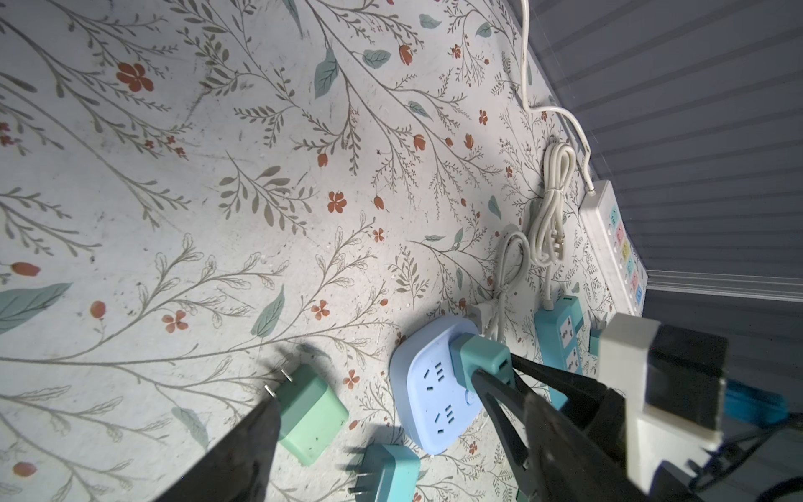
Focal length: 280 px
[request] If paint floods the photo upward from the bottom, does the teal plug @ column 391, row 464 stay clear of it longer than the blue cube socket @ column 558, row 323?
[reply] No.
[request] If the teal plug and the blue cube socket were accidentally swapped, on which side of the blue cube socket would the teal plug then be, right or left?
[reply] Right.
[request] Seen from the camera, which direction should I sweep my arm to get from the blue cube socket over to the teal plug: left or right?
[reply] Left.
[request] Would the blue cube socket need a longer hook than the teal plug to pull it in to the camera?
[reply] Yes.
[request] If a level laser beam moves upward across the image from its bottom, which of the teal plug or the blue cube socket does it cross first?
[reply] The teal plug.
